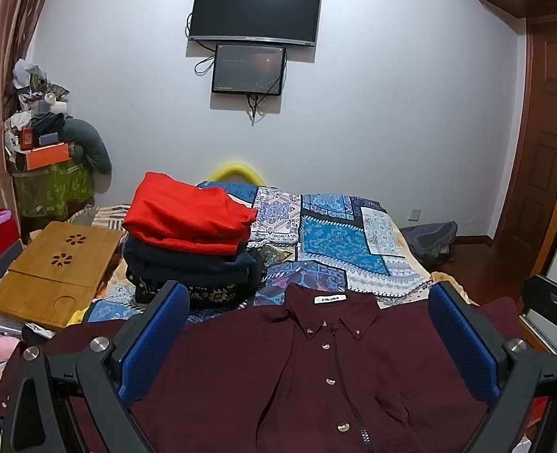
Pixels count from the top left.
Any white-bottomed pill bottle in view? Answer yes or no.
No
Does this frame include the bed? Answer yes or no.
Yes
